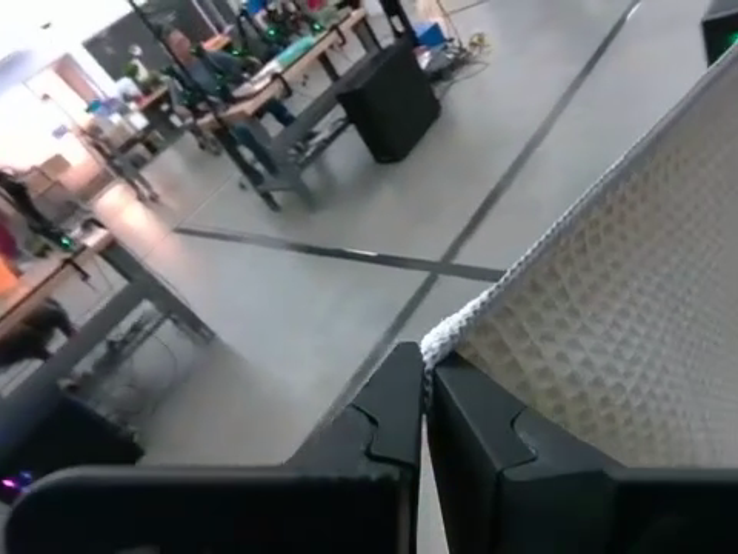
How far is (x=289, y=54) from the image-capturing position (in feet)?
10.850

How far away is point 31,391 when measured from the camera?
2.402 m

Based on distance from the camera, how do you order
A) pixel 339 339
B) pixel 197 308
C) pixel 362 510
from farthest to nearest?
1. pixel 197 308
2. pixel 339 339
3. pixel 362 510

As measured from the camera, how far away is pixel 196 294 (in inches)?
136.80

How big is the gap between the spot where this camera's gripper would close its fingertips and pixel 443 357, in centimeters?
1.5

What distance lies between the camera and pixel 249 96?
126.75 inches

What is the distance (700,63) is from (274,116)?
2668mm

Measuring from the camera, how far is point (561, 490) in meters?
0.044

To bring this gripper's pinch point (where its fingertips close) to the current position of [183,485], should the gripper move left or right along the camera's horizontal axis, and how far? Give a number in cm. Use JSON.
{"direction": "left", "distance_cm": 2.6}

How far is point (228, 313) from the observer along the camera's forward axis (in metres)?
3.072

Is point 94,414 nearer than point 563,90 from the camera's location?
Yes

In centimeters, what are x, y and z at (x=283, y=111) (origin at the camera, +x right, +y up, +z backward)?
(-62.1, 120.7, -365.9)

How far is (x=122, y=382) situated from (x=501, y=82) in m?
3.170

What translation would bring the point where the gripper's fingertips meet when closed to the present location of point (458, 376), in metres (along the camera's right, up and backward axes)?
(0.002, 0.003, 0.024)

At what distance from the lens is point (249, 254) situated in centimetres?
353.4

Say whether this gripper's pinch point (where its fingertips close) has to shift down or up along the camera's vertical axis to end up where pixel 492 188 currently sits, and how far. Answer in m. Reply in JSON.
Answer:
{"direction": "up", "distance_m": 0.480}

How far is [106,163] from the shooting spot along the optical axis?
15.212 ft

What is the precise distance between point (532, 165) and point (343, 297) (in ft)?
3.896

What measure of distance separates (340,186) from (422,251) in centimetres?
128.4

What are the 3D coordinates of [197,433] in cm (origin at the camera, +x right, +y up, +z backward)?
(-80.7, -73.5, -235.8)

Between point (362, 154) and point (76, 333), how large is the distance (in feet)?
7.361

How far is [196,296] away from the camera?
11.329 ft

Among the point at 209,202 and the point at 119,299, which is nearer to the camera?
the point at 119,299

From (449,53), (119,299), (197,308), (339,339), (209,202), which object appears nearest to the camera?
(339,339)

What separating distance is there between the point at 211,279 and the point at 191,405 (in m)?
1.213

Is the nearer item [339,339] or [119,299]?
[339,339]

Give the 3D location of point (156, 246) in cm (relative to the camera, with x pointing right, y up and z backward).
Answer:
(-191.8, 27.1, -454.0)
